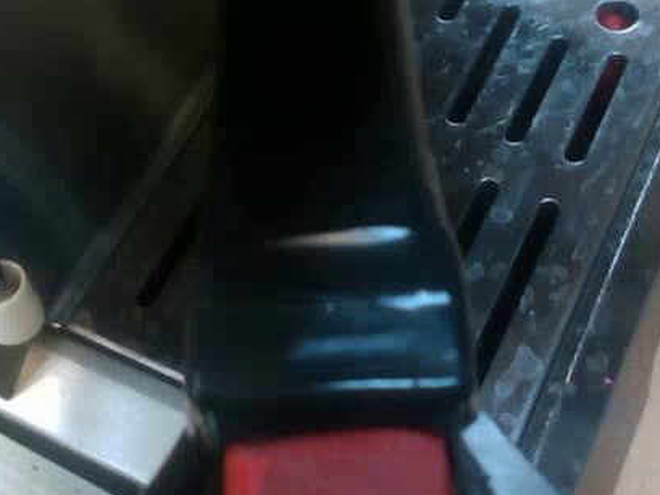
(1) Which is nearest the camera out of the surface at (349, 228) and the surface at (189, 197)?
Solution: Closer: the surface at (349, 228)
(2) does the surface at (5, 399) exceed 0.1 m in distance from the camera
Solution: Yes.
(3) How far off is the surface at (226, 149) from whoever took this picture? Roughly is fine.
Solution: It's roughly 0.10 m from the lens.
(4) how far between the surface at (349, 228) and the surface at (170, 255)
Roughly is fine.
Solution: Roughly 0.15 m in a straight line.
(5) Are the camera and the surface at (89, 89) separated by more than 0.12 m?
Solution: Yes.
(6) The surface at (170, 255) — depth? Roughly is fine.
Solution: Its depth is about 0.24 m.
